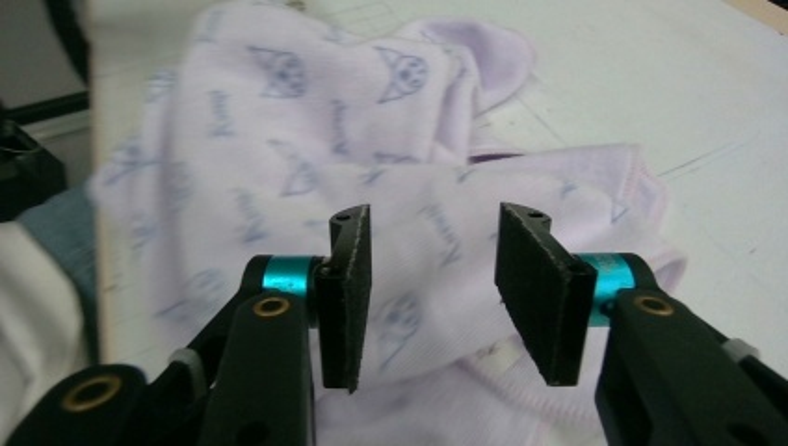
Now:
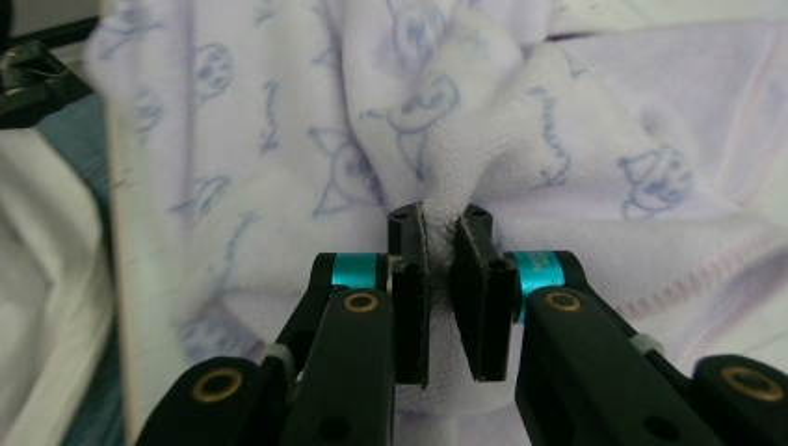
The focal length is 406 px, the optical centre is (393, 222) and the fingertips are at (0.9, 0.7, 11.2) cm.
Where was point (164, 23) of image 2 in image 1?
[157, 159]
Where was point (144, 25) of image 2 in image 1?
[141, 160]
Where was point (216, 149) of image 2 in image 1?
[199, 249]
